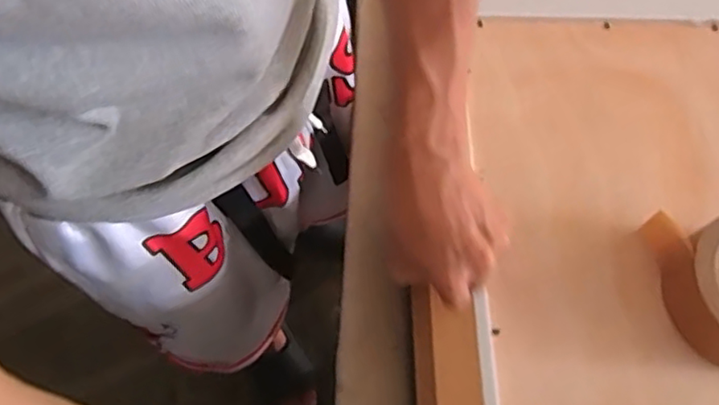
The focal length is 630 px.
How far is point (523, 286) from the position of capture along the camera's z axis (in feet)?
1.603

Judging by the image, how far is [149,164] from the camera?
366mm

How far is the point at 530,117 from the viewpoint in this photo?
21.71 inches

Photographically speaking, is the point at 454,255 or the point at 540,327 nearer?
the point at 454,255

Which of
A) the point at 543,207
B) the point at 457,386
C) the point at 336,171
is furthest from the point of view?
the point at 336,171

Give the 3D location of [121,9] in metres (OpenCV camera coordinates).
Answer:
(-0.095, -0.077, 0.244)

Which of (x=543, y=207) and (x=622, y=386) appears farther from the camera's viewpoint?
(x=543, y=207)

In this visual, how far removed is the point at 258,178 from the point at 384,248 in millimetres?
111

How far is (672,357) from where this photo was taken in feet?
1.530

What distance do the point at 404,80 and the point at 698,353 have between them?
301 millimetres

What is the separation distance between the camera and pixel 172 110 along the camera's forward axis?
0.354 meters

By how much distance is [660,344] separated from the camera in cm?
47.0

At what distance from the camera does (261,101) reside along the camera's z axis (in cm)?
39.9

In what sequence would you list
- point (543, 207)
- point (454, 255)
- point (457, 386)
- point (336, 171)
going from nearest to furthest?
point (454, 255), point (457, 386), point (543, 207), point (336, 171)

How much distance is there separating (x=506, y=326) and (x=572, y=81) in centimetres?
23.3

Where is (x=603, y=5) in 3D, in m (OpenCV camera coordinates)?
(0.236, -0.192, 0.600)

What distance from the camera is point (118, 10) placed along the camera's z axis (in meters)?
0.244

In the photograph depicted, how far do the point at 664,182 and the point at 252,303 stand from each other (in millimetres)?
397

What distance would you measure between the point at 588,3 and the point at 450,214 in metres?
0.322

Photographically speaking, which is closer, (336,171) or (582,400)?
(582,400)

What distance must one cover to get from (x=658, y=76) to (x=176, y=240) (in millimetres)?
444

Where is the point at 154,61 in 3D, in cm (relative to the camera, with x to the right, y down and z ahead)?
(-10.0, -6.9, 30.1)

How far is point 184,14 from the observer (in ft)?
0.883
